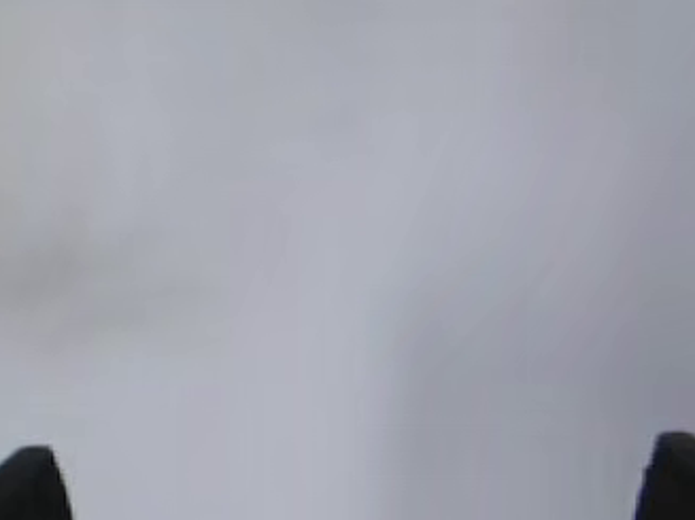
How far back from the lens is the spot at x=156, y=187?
About 0.302 m

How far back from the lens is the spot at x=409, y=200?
About 0.301 m

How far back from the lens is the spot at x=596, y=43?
About 0.296 m

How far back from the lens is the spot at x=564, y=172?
About 0.300 m

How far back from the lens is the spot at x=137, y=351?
About 0.307 m

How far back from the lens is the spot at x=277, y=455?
About 0.308 m

